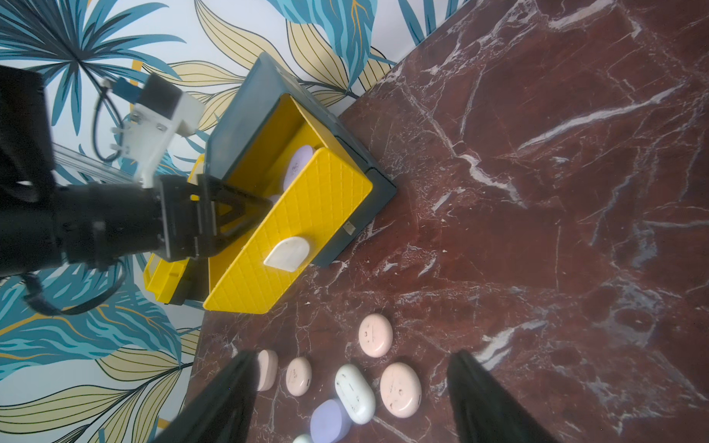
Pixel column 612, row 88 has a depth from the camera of 0.273 m.
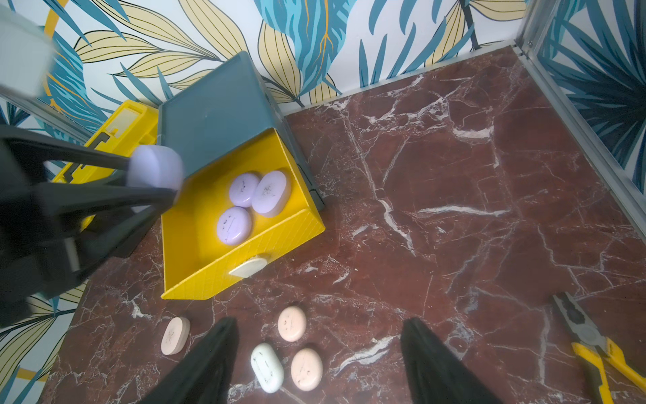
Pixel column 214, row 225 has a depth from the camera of 0.336 m.
